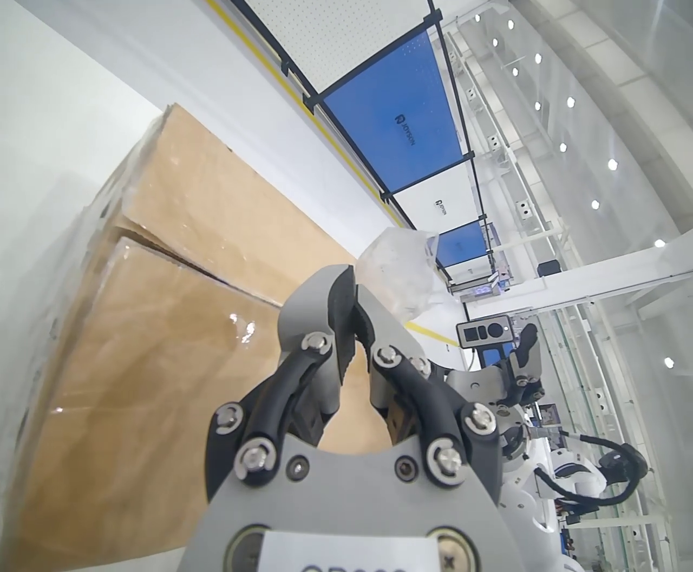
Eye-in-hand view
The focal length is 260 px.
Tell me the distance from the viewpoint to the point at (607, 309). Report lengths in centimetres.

573 cm

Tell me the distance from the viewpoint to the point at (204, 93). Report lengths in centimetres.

120 cm

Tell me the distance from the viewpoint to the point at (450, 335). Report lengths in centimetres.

429 cm

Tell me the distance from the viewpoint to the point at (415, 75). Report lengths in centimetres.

202 cm

